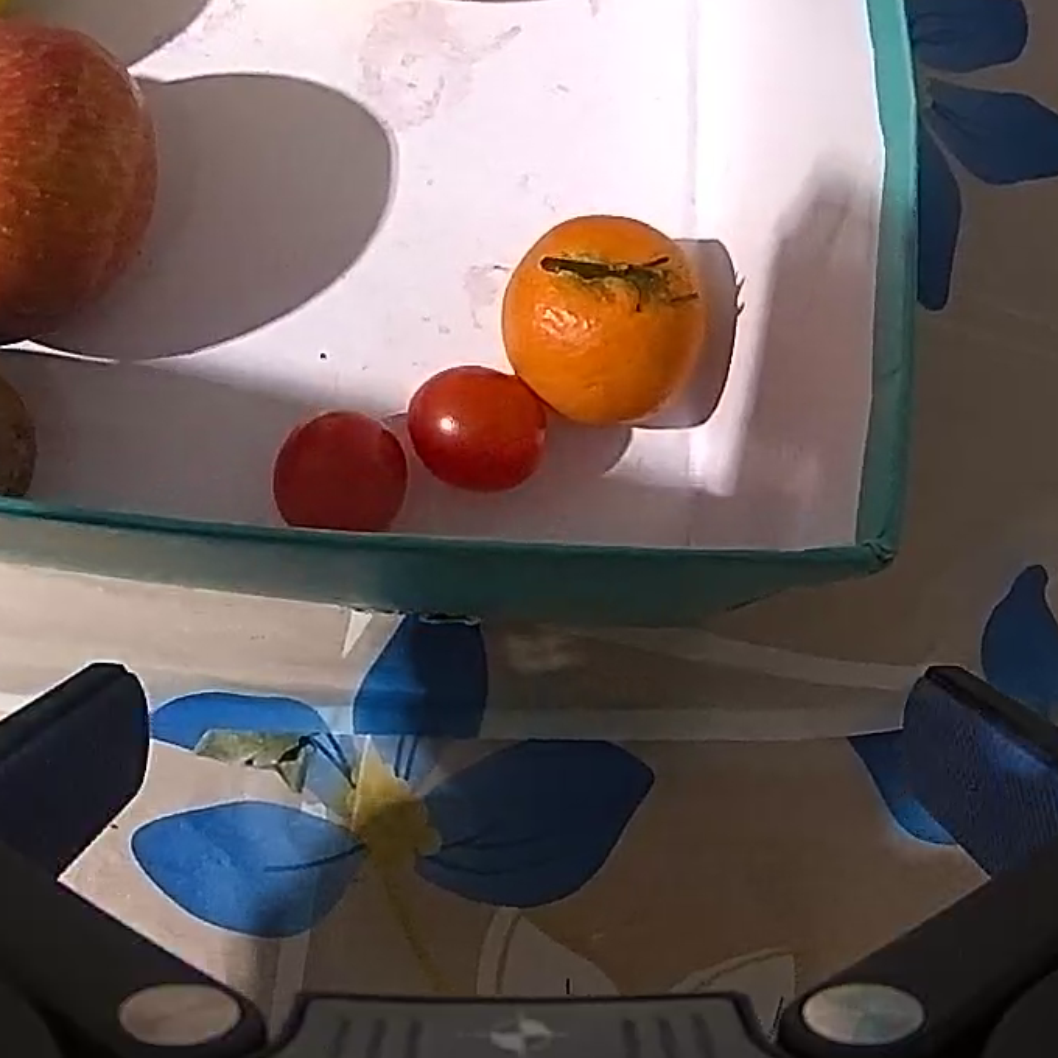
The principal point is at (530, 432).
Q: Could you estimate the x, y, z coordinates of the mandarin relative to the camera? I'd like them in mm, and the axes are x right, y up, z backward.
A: (15, 15, -218)
